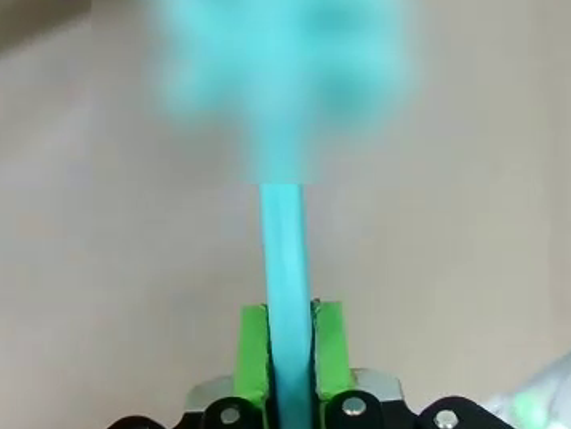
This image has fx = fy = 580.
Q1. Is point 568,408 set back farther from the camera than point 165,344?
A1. yep

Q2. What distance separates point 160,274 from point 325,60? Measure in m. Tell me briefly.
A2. Taking depth into account, point 160,274 and point 325,60 are 0.332m apart.

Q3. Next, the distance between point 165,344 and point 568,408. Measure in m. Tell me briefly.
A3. The straight-line distance between point 165,344 and point 568,408 is 0.488m.

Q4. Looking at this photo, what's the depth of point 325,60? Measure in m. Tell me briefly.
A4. The camera sees point 325,60 at a depth of 0.111m.

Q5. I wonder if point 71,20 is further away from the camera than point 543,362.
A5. nope

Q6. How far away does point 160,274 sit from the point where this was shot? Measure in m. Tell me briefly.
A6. Along the camera's viewing axis, point 160,274 is 0.420m out.

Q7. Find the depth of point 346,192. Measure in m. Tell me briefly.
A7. In camera coordinates, point 346,192 has a depth of 0.440m.

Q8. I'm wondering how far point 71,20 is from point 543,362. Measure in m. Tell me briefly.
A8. Point 71,20 lies at a distance from point 543,362 of about 0.489m.

